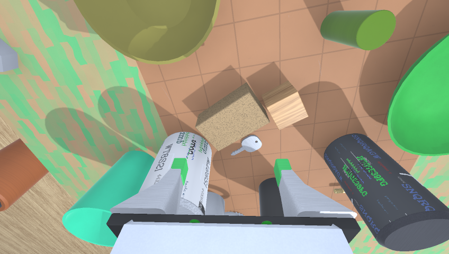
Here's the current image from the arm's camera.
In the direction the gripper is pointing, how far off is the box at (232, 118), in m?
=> 0.078 m
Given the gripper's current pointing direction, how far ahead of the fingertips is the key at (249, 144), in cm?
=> 10.5 cm
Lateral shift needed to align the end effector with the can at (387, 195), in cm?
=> Right 15.2 cm
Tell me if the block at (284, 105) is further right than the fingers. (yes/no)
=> Yes
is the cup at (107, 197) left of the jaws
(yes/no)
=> Yes
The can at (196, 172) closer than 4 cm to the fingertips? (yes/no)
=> No
